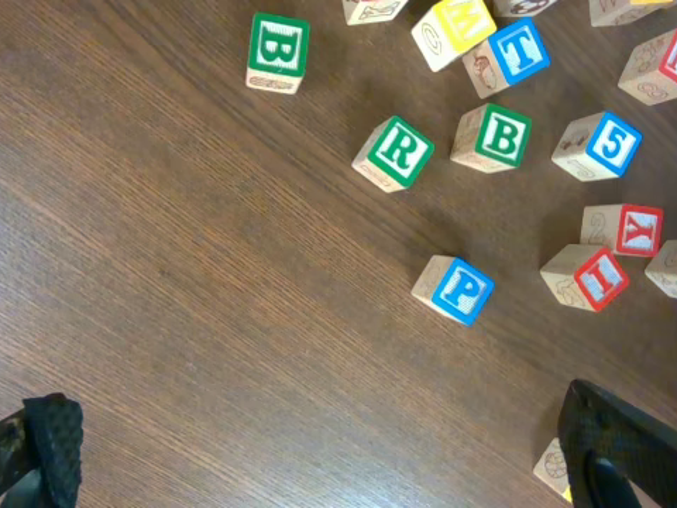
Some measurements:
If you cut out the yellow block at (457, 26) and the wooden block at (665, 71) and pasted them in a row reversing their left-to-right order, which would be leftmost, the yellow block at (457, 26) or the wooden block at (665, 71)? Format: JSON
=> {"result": "the wooden block"}
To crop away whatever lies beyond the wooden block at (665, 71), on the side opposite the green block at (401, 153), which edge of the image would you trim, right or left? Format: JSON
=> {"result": "right"}
